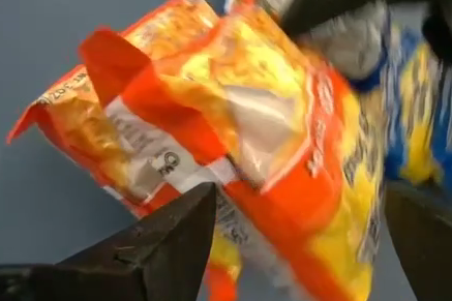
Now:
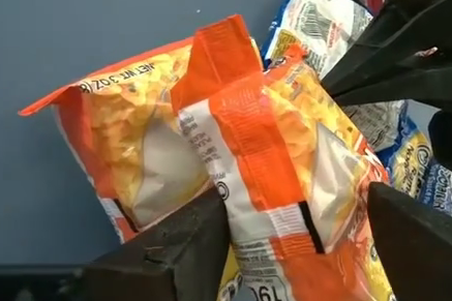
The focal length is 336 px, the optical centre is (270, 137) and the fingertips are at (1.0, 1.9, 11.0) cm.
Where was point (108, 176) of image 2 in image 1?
[99, 168]
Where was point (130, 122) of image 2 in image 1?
[97, 117]
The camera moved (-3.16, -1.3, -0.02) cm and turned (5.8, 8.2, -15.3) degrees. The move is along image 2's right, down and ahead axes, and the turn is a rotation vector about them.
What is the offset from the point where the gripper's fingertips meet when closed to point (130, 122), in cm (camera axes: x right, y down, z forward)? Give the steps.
Match in image 1: (97, 117)
Lens distortion: small
Corrected for the turn = (97, 117) rotated by (-5.8, -8.2, 15.3) degrees = (41, 95)
Shift in x = 41 - 130 = -89 px
Pixels from centre = 41 - 270 = -229 px
Depth = (focal length · move right - pixels from centre · move ahead) / shift = (336 · (-3.16) - (-229) · (-0.02)) / (-89) = (-1061.76 - 4.58) / (-89) = -1066.34 / (-89) = 12.0 cm
Right of the camera = (x - centre x) · depth / focal length = (130 - 270) · 12.0 / 336 = -5.0 cm
Down from the camera = (y - centre y) · depth / focal length = (122 - 137) · 12.0 / 336 = -0.5 cm
From the fingertips = (right, down, depth) - fingertips = (-5.0, -0.5, 12.0) - (1.0, 1.9, 11.0) = (-6.0, -2.4, 1.0) cm
Would closing now pinch that exact spot? no
